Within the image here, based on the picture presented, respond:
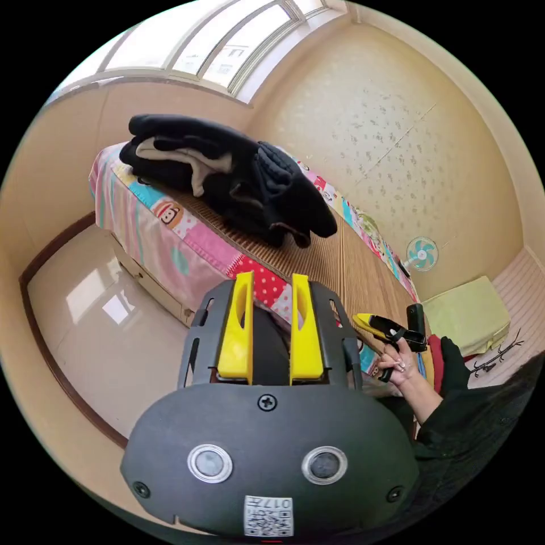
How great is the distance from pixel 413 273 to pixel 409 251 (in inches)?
24.15

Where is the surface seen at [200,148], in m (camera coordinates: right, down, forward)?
(-0.209, -0.354, 0.326)

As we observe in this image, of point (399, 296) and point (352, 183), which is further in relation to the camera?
point (352, 183)

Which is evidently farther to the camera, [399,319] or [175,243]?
[399,319]

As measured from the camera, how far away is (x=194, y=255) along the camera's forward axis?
409 mm

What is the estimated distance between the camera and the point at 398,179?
1.461m

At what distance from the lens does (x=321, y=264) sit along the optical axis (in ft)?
2.155

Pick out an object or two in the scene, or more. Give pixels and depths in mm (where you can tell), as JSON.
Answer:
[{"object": "bed", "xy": [187, 250], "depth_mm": 407}, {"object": "patterned wall", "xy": [397, 125]}, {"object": "pale green cushion", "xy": [468, 315]}, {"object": "colourful patchwork sheet", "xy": [170, 227], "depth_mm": 385}, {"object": "small fan", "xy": [421, 254]}]

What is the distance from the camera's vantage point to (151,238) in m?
0.426

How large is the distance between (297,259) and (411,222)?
2.232 metres

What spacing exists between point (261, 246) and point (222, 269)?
15.2 cm

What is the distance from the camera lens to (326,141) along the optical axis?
1.561m

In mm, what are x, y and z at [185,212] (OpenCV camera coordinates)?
(-263, -189, 404)

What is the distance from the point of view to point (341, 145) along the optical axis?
1.525m

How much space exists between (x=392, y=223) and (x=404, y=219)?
0.655ft

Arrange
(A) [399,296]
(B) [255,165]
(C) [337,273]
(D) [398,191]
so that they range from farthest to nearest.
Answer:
(D) [398,191] > (A) [399,296] > (C) [337,273] > (B) [255,165]

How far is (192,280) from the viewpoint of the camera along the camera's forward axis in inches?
18.83

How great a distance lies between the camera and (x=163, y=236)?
1.327 ft
